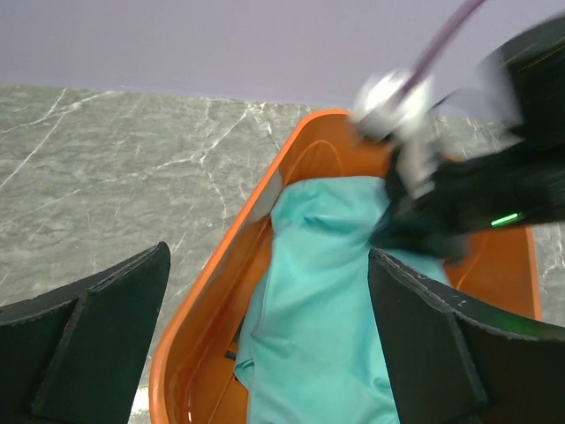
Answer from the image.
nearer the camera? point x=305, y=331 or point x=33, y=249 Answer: point x=305, y=331
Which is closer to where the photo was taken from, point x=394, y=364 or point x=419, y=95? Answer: point x=394, y=364
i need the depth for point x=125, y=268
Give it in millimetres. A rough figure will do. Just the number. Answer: 114
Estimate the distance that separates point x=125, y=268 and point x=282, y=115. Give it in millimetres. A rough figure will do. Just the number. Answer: 568
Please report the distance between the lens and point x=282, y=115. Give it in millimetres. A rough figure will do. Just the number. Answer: 642
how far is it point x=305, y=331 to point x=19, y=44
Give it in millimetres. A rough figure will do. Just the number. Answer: 562
